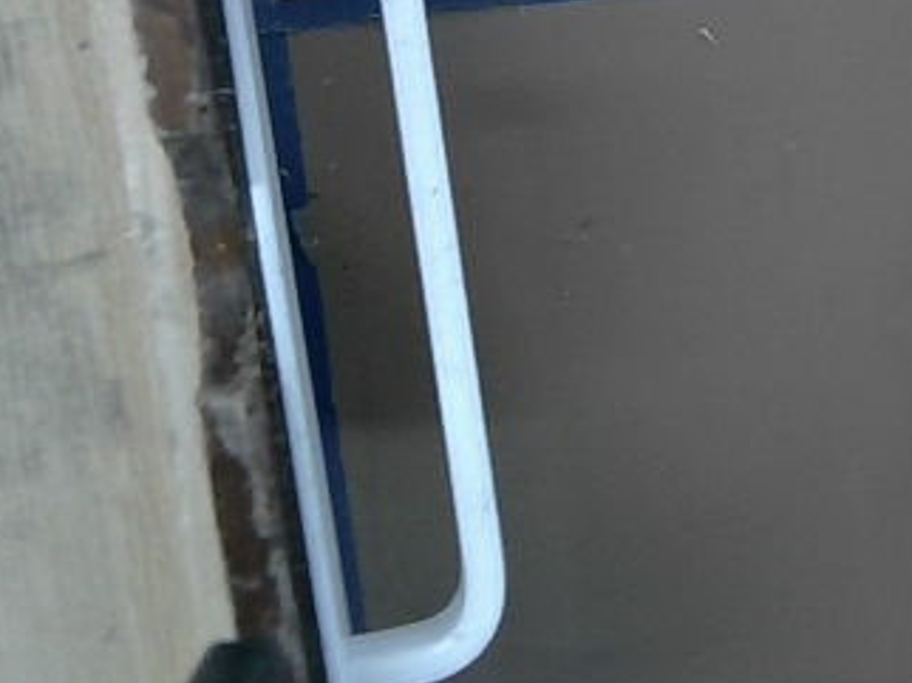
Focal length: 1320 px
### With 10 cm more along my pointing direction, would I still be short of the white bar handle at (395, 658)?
no

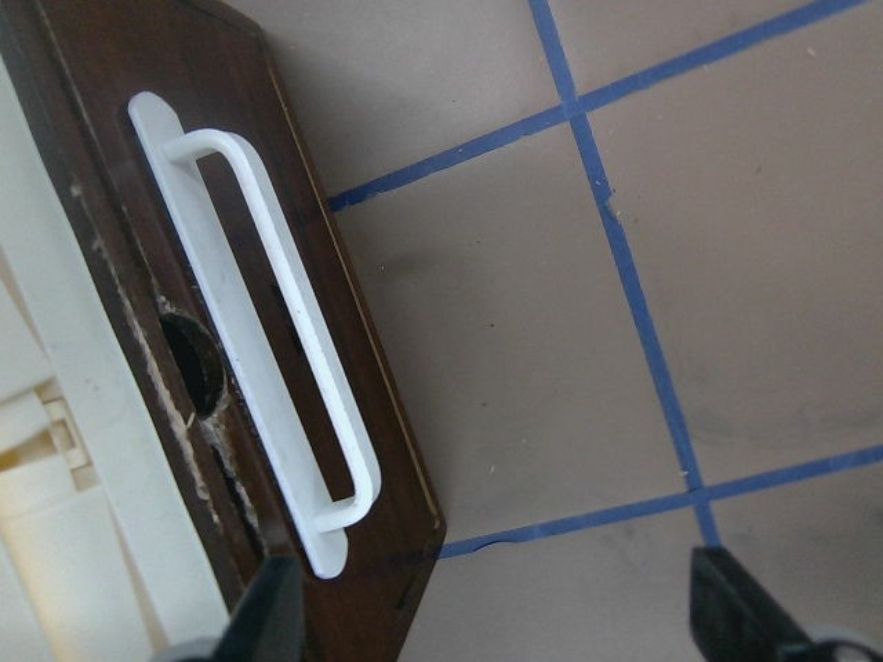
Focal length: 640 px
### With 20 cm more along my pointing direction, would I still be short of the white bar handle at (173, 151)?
no

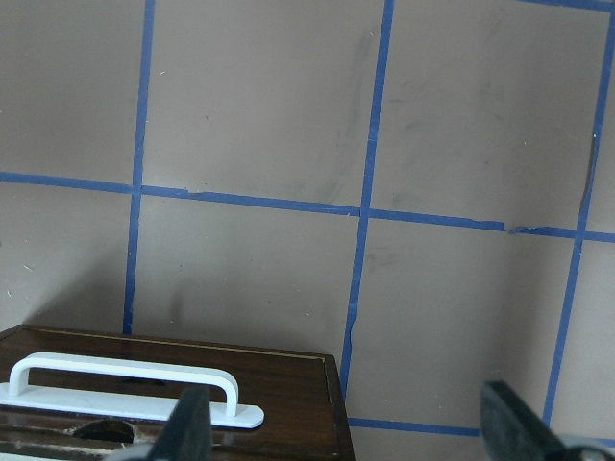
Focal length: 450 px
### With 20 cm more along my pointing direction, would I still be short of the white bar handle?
no

